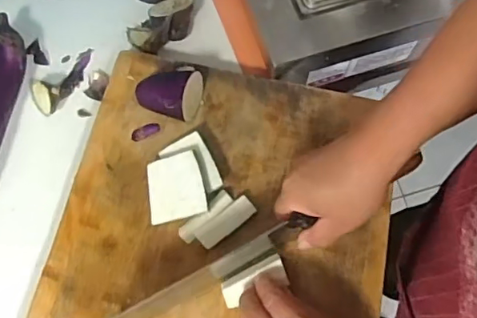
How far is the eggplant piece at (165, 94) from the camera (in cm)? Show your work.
Endpoints: (134, 94), (203, 94)
True span: about 7.1 cm
Span in pixels = 203 - 134 = 69 px
Focal length: about 540 px
Distance = focal length * true span / span in pixels = 540 * 7.1 / 69 = 55.6 cm
